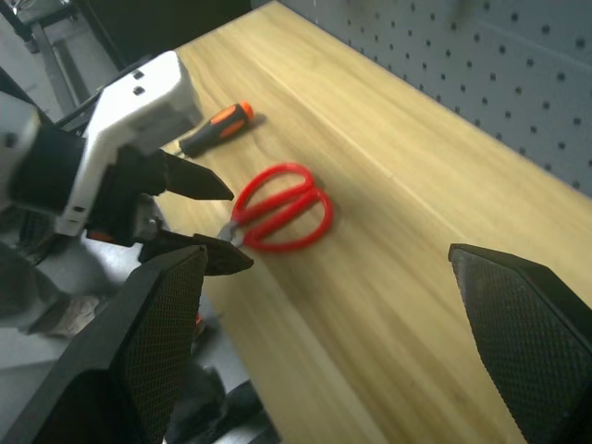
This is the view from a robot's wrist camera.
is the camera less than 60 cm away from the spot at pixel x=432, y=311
yes
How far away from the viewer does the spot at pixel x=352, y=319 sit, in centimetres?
approximately 26.3 cm
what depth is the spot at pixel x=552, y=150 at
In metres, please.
approximately 0.279 m
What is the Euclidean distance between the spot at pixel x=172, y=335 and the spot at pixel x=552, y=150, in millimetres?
approximately 313 mm
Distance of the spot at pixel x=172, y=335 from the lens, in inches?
approximately 3.1 in
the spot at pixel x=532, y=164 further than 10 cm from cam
yes
